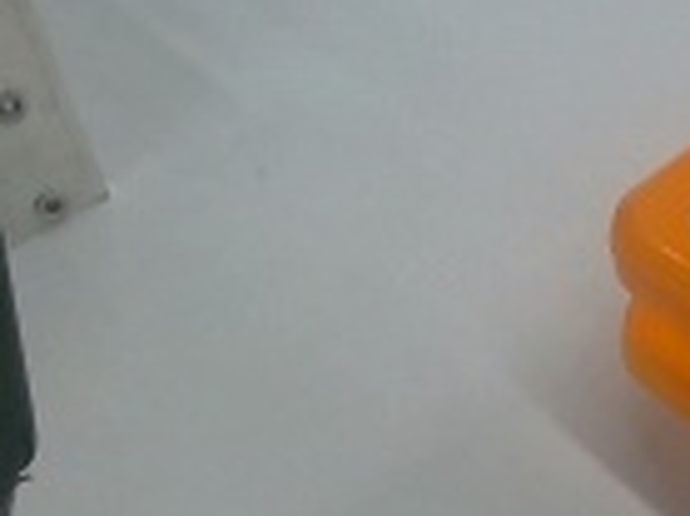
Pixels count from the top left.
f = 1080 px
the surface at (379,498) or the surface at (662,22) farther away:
the surface at (662,22)
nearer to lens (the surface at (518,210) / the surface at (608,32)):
the surface at (518,210)
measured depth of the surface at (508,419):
21.7 cm
